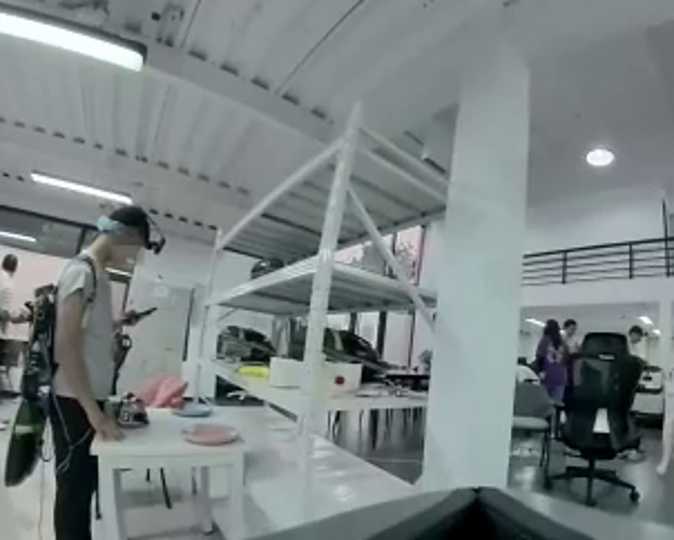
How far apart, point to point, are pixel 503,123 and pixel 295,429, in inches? 83.1 in
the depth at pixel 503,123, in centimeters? 124.1 cm
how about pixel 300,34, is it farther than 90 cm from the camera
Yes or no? yes
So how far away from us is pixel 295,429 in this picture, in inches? 84.6 in
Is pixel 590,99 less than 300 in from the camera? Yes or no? yes
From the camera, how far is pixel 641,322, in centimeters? 456.9 cm
